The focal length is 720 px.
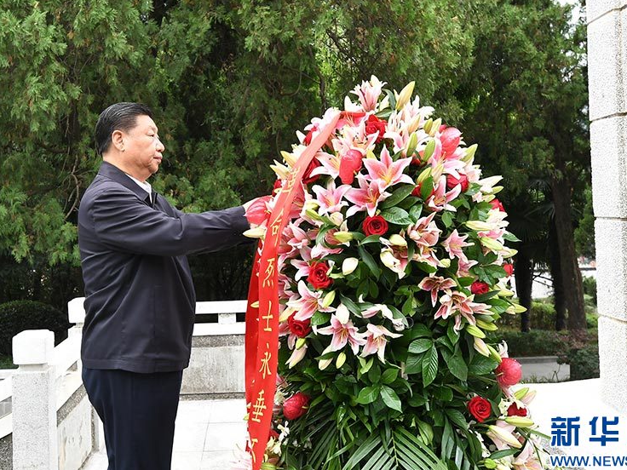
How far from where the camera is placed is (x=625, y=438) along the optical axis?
128 inches

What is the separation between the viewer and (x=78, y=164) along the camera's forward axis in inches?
312

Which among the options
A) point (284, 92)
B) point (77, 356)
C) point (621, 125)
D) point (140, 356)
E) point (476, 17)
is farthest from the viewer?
point (476, 17)

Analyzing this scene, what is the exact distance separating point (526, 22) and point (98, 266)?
10094 millimetres

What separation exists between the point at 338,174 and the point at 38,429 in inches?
93.8

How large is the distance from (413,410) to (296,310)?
40 cm

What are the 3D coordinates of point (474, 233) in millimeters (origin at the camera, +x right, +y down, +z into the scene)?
(419, -3, 1875)

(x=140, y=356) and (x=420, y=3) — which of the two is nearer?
(x=140, y=356)

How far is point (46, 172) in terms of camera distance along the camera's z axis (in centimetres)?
798

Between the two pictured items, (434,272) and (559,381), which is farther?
(559,381)

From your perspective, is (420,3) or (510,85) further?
(510,85)

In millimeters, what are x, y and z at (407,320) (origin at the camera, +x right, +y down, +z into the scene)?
(245, 223, 1875)

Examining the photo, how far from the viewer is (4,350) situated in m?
11.7

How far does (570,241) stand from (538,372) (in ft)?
7.77

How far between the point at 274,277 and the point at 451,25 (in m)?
6.98

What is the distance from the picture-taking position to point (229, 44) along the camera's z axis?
9097 millimetres

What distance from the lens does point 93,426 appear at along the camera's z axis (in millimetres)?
4673

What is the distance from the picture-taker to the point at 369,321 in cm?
184

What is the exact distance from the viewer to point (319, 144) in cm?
190

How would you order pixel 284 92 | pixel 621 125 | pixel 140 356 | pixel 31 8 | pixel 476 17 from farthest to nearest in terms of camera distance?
pixel 476 17 → pixel 284 92 → pixel 31 8 → pixel 621 125 → pixel 140 356

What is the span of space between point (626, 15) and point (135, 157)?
252 cm

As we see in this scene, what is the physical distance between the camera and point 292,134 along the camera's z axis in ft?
27.8

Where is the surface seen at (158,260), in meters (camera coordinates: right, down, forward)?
(-0.51, 0.09, 2.35)
